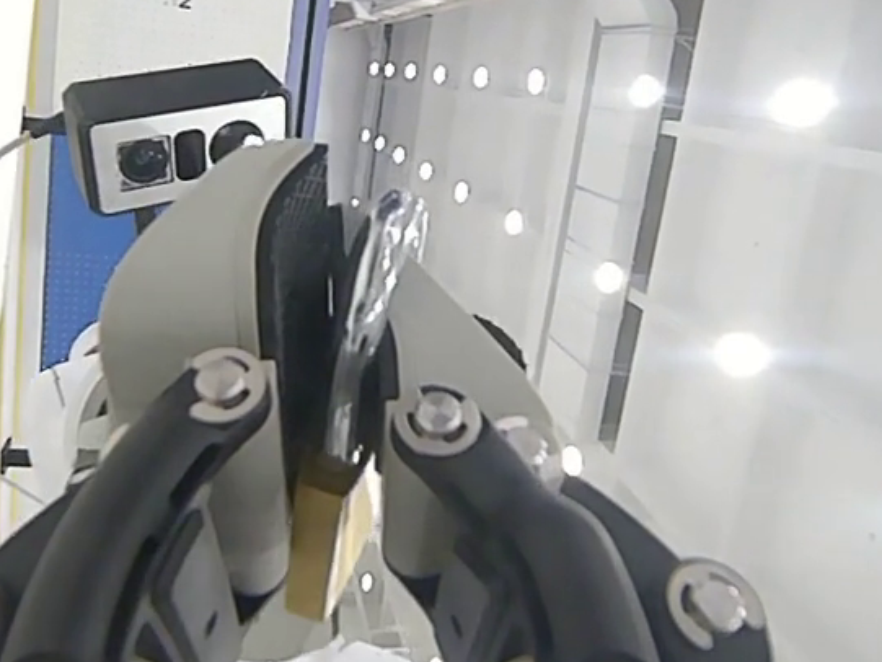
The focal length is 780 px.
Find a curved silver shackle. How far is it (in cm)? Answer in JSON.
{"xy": [392, 238], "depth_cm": 11.7}
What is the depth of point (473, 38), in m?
6.907
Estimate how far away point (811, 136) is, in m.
4.234
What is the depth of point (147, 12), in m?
2.946
